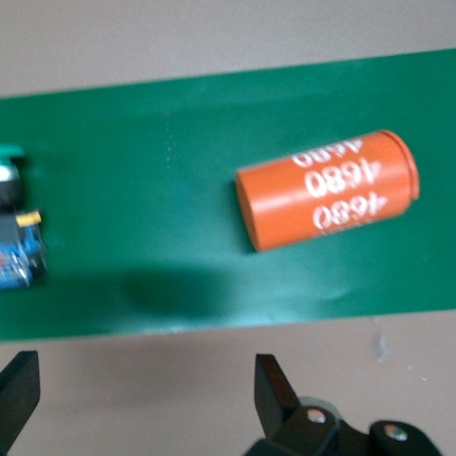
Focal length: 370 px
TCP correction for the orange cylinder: 8.5 cm to the right and 7.7 cm up
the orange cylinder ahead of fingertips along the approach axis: 2.4 cm
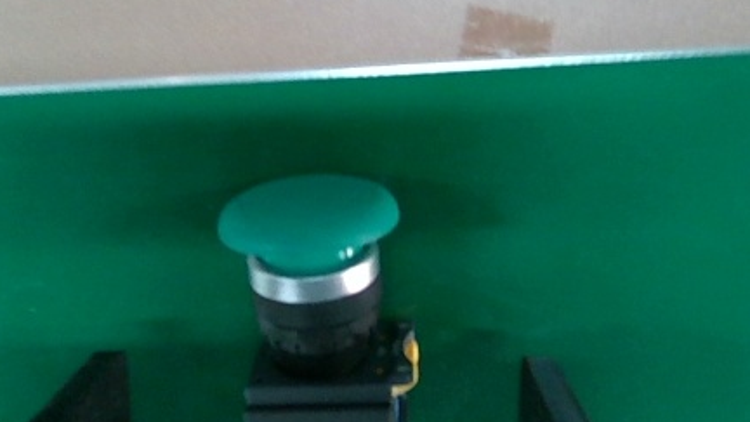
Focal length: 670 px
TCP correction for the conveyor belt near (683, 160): 8.1 cm to the right and 5.4 cm up
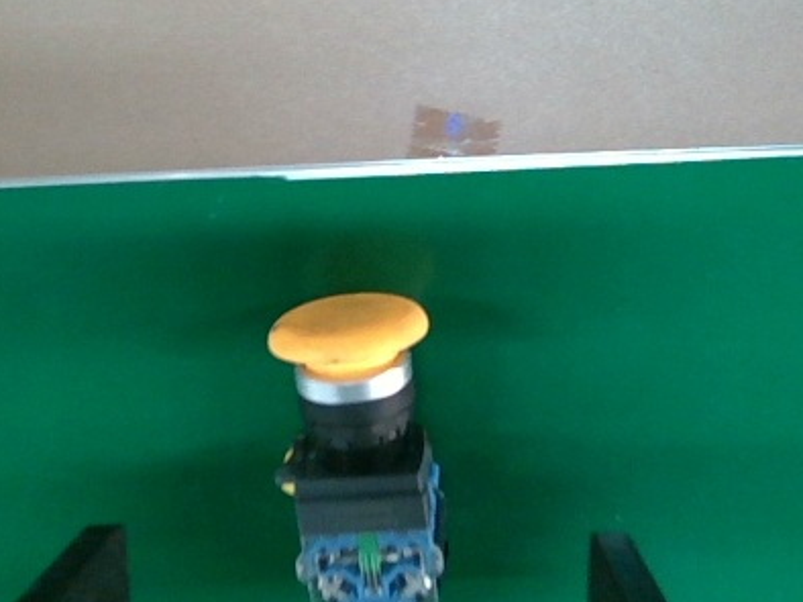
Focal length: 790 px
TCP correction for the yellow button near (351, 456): 0.4 cm to the left and 1.5 cm up
